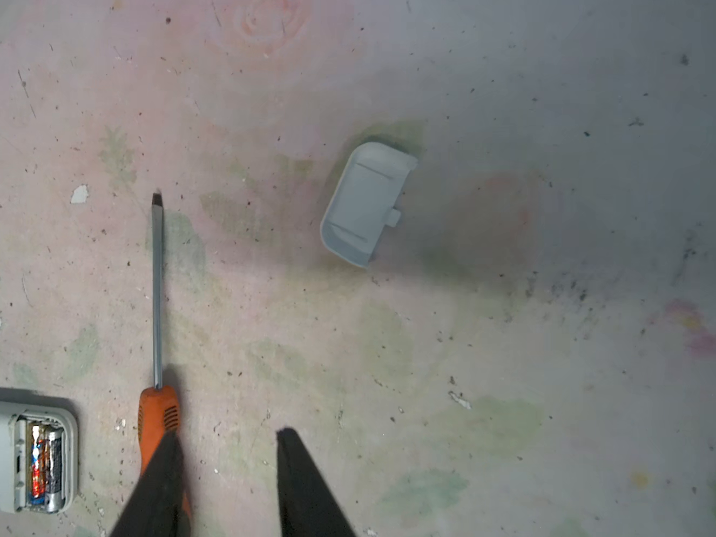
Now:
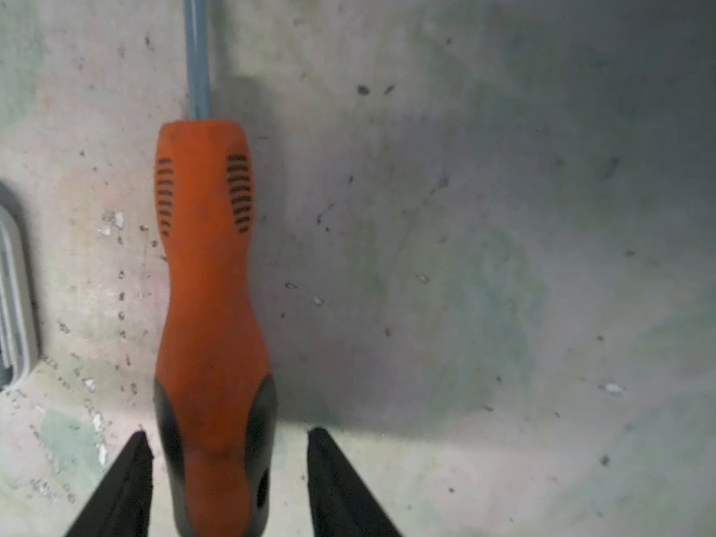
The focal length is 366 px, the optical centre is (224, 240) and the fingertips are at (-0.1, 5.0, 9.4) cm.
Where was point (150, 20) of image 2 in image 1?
[142, 340]
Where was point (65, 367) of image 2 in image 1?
[89, 500]
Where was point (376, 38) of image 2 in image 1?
[233, 353]
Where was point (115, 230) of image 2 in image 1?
[121, 428]
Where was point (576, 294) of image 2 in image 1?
[339, 476]
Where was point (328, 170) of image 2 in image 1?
[217, 407]
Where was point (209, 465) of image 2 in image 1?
out of view
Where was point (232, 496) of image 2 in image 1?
out of view
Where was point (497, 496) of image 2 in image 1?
out of view
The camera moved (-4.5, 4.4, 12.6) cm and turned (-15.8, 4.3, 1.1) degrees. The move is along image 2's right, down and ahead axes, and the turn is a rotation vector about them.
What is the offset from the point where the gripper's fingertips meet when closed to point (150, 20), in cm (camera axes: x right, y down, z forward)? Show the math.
Same point in image 1: (142, 340)
Lens distortion: small, but non-square pixels can throw off triangulation
Depth ≈ 8.6 cm
Right of the camera ≈ -1.7 cm
Down from the camera ≈ -4.9 cm
Offset = (right, down, depth) − fingertips = (-1.7, -4.9, 8.6) − (-0.1, 5.0, 9.4) = (-1.6, -9.9, -0.8) cm
Would the fingertips close on that exact spot? no
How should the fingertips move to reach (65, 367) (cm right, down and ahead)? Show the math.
Same point in image 1: (89, 500)
Lens distortion: small, but non-square pixels can throw off triangulation
Depth ≈ 11.4 cm
Right of the camera ≈ -5.0 cm
Down from the camera ≈ 3.7 cm
Offset = (right, down, depth) − fingertips = (-5.0, 3.7, 11.4) − (-0.1, 5.0, 9.4) = (-4.9, -1.3, 2.0) cm
Would the fingertips close on that exact spot? no
